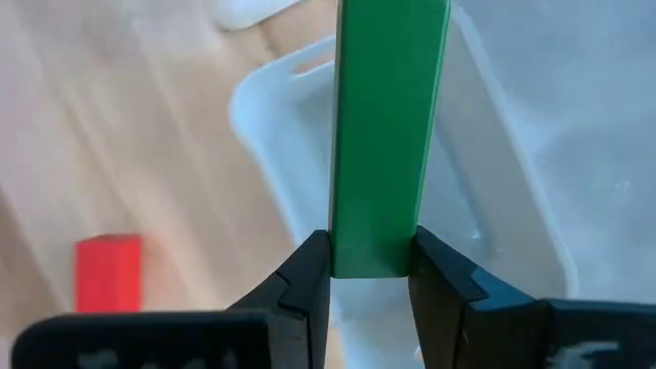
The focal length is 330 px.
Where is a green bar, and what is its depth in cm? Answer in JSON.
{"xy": [393, 31], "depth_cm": 7.6}
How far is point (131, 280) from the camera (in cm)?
23.7
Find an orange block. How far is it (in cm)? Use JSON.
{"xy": [108, 262], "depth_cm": 22.1}
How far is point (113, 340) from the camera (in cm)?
3.6
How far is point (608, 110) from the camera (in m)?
0.282
